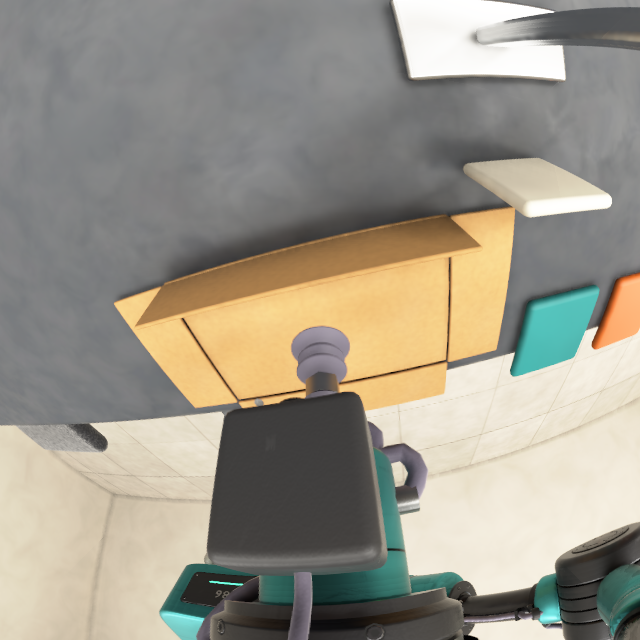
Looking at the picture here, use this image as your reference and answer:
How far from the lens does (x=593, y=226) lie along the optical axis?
7.41 inches

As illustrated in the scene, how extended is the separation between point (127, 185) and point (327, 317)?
167 mm

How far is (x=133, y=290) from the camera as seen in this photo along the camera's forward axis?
0.21m

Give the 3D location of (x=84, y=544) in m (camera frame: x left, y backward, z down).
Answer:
(2.503, -2.146, 2.386)

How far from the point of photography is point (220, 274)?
19.3cm

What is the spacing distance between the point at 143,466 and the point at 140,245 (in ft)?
9.09

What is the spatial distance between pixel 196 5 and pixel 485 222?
0.711 feet

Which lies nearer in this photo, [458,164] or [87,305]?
[458,164]

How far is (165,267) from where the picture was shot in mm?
205

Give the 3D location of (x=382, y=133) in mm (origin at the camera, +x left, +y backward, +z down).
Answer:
(-35, -156, -104)

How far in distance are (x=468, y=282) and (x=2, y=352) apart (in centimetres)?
50.5

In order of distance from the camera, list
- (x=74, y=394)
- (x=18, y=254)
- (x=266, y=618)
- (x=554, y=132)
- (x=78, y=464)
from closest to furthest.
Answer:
(x=266, y=618)
(x=554, y=132)
(x=18, y=254)
(x=74, y=394)
(x=78, y=464)

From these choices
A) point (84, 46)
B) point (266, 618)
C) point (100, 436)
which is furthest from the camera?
point (100, 436)

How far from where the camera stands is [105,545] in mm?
2367

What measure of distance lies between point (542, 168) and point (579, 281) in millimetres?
151

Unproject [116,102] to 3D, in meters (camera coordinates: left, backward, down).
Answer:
(0.118, -0.129, -0.126)

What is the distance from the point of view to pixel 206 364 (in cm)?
25.9

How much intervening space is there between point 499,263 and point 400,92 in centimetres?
13.6

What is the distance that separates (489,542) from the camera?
1.85 meters

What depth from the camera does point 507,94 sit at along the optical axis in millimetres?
134

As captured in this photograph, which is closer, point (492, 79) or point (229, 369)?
point (492, 79)

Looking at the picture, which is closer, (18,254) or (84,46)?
(84,46)

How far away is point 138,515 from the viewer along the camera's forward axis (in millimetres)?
2650
